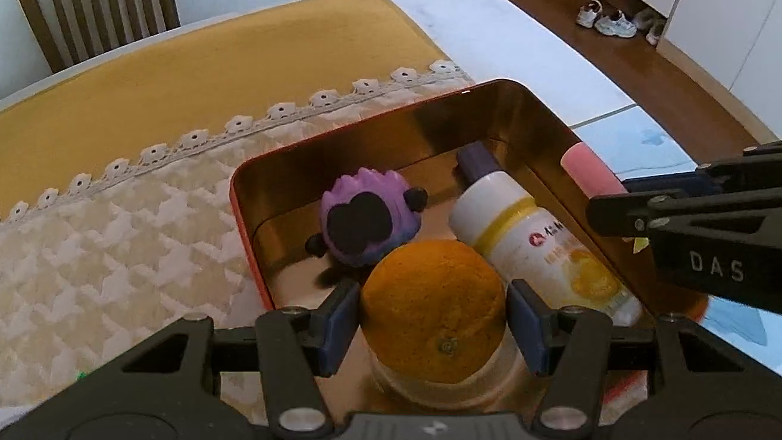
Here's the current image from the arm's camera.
Turn this picture upside down. Is the purple spiky toy then on the left or right of the white bottle @ column 528, row 229? -> right
If you're looking at the white bottle @ column 528, row 229 in the image and want to look at the purple spiky toy next, which way do you shift your gaze, right or left? -> left
